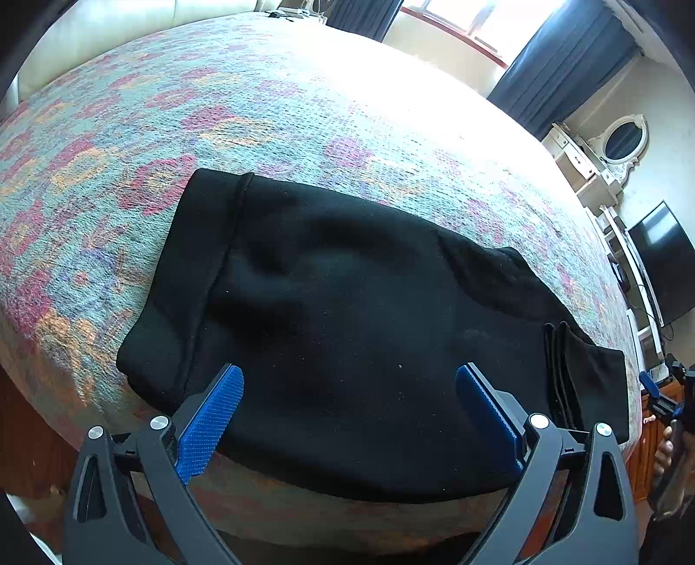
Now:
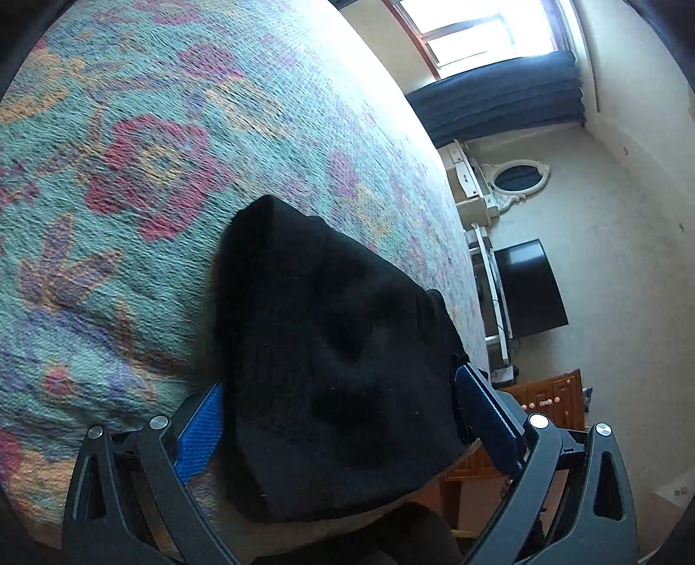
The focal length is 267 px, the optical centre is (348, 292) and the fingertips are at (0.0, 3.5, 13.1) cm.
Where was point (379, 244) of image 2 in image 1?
[398, 202]
